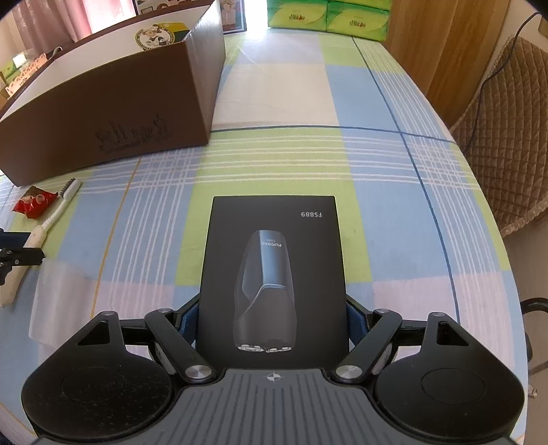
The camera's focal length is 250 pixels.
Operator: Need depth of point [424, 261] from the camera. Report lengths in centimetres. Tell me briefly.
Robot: Depth: 18.3 centimetres.
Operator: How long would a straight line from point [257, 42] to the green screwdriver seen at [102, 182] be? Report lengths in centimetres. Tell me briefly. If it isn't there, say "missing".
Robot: missing
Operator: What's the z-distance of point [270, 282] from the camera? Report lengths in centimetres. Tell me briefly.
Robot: Estimated at 11.6 centimetres.
